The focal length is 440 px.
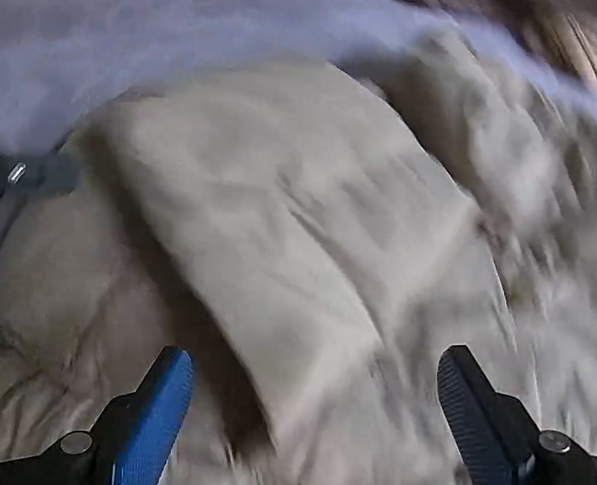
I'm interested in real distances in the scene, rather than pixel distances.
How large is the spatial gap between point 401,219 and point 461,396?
125 mm

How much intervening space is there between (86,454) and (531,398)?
18.1cm

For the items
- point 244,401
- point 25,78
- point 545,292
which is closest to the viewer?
point 244,401

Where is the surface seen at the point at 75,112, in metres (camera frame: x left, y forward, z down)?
(0.150, 0.260, -0.086)

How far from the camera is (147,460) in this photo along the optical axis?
0.08 metres

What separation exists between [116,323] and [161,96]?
111mm

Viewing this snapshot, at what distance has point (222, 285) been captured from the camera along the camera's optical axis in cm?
16.7

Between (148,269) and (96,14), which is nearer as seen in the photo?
(148,269)

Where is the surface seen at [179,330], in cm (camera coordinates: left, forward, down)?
(4.8, 17.1, 3.5)

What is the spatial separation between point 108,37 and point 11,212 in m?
0.17

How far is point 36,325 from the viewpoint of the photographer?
6.70 inches

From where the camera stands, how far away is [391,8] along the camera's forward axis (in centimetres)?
34.2

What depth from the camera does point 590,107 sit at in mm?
304

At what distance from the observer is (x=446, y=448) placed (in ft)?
0.53

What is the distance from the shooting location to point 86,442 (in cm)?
7.1

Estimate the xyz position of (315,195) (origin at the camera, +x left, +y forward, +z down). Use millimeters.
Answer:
(-8, 197, -21)

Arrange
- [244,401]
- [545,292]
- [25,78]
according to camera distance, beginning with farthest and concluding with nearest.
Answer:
1. [25,78]
2. [545,292]
3. [244,401]

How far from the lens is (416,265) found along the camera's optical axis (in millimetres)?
201

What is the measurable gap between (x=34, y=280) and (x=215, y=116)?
0.383 ft

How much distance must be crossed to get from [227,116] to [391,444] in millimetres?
163

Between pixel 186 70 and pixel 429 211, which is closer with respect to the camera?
pixel 429 211

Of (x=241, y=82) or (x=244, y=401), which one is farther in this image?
(x=241, y=82)

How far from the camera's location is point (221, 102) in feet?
0.68
